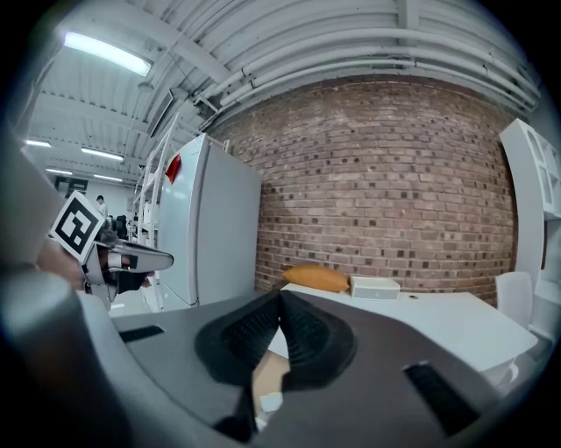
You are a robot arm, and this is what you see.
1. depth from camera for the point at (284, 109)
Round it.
around 42 inches
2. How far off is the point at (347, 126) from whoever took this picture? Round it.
around 31 inches
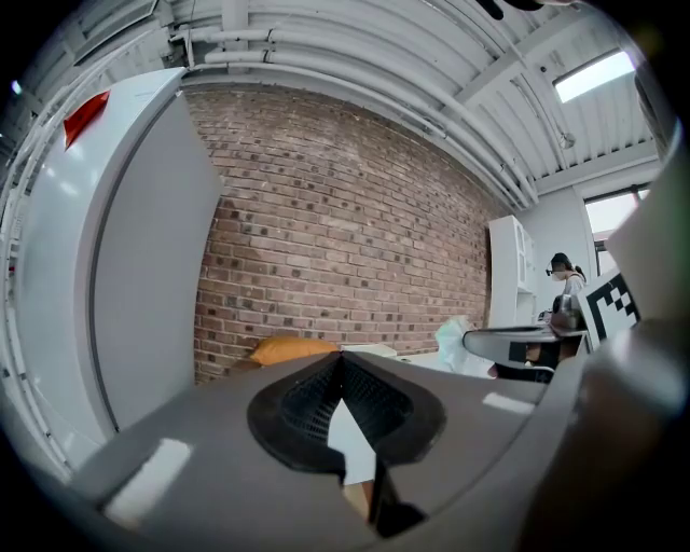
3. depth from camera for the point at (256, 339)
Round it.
around 27 inches
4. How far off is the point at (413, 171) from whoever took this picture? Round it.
around 42 inches
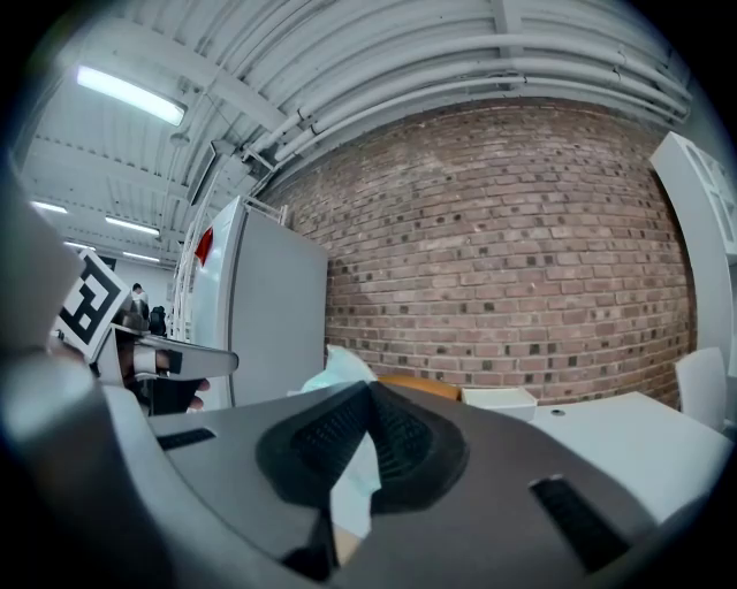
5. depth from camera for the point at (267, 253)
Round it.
around 24 inches
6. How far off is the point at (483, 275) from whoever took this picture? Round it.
around 26 inches
